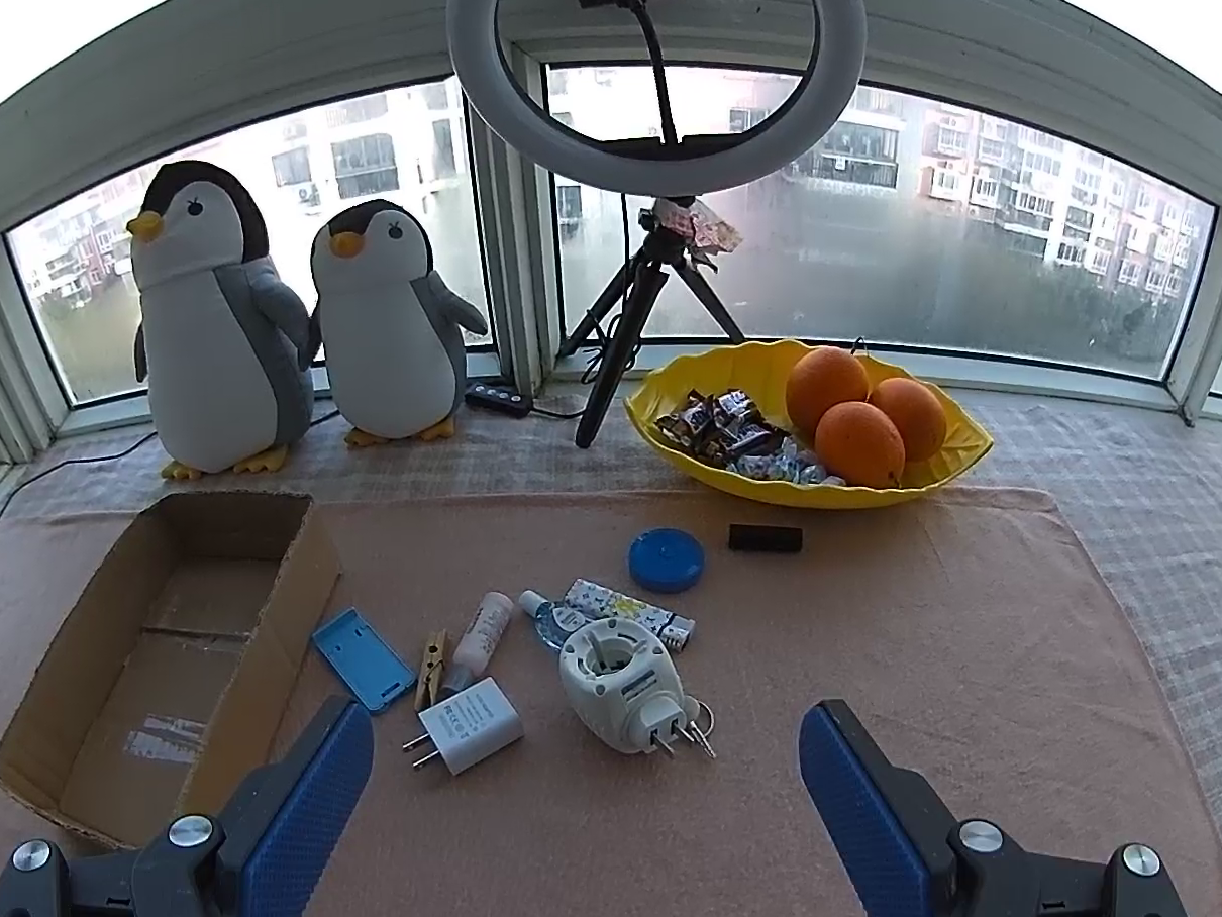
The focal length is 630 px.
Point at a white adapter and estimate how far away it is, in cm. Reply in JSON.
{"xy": [471, 725], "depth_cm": 31.2}
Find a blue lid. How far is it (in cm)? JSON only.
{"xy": [668, 561], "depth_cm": 40.5}
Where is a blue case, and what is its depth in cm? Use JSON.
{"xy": [376, 675], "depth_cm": 35.9}
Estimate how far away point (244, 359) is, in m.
0.482
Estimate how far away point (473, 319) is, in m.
0.493
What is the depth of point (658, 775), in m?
0.310
